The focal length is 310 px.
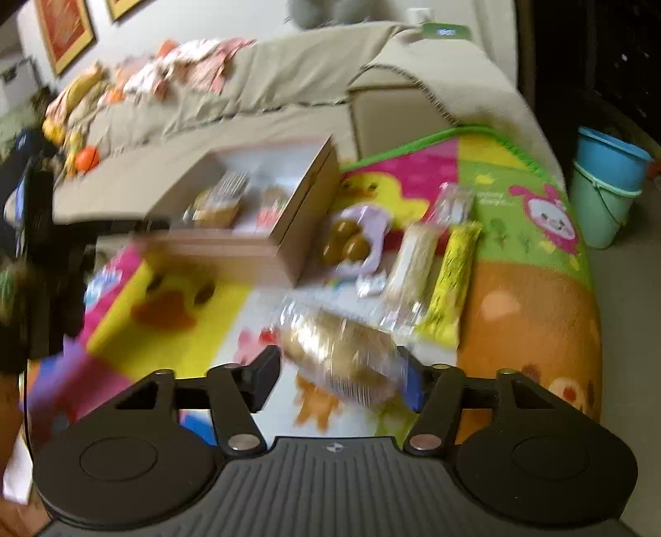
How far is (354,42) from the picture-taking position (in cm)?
76.0

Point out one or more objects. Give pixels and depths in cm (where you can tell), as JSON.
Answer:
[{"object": "blue bucket", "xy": [612, 182]}, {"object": "box", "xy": [265, 244], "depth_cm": 24.0}, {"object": "yellow snack bar", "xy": [455, 273], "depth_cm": 23.8}, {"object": "wrapped bread roll", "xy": [347, 355]}, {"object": "pale wafer pack", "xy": [409, 264], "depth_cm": 24.8}, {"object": "mat", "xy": [517, 264], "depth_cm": 25.0}]

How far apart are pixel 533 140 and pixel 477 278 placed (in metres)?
0.242

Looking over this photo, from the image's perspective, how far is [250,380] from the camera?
9.1 cm

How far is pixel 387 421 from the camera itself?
7.41 inches

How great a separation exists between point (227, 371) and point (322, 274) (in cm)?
20.3

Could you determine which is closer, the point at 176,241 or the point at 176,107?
the point at 176,241

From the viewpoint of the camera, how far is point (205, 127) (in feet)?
3.322

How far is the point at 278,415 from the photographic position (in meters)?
0.203

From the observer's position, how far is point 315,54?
0.818 metres

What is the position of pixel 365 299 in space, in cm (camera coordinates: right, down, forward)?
(2.6, 1.7, 26.1)

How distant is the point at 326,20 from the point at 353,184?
91.4 centimetres

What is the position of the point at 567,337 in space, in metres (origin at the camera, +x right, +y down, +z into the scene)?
(0.189, 0.047, 0.195)

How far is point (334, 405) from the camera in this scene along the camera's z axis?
0.667 feet

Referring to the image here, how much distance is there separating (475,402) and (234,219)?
0.352 meters

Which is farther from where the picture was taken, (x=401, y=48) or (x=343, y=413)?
(x=401, y=48)

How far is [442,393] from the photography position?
76 millimetres

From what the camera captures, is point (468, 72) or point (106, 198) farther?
point (106, 198)
